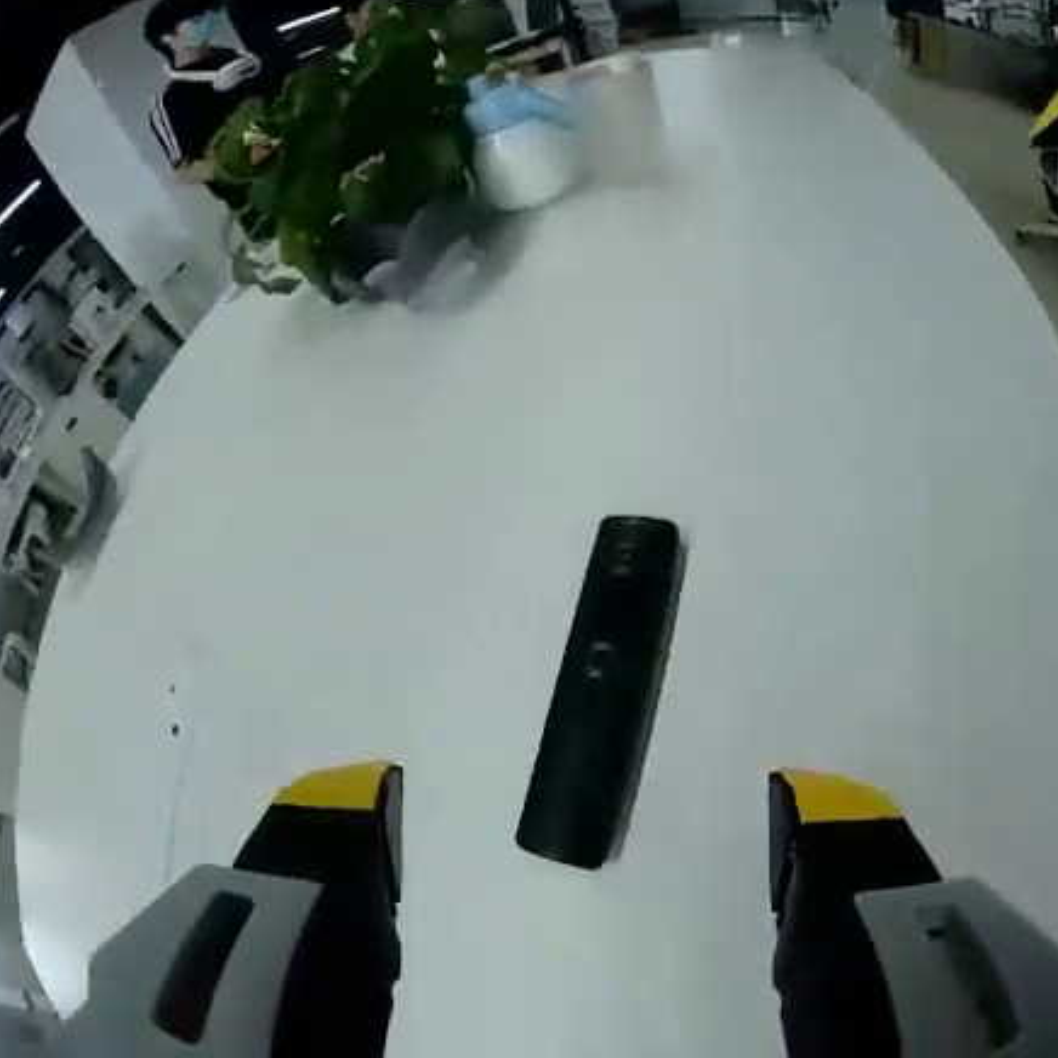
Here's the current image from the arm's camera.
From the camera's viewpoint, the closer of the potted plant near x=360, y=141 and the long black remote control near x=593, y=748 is the long black remote control.
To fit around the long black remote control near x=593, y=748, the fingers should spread 39 millimeters.
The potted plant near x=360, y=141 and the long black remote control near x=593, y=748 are 483 millimeters apart.
